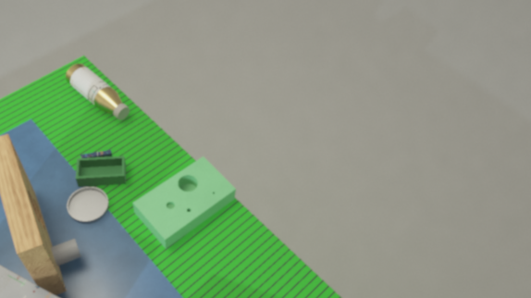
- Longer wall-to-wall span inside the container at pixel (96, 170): 7.6 cm
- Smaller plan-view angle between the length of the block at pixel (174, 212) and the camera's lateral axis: 43 deg
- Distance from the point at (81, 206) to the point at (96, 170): 7.7 cm
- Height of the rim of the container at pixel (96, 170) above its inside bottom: 2.4 cm
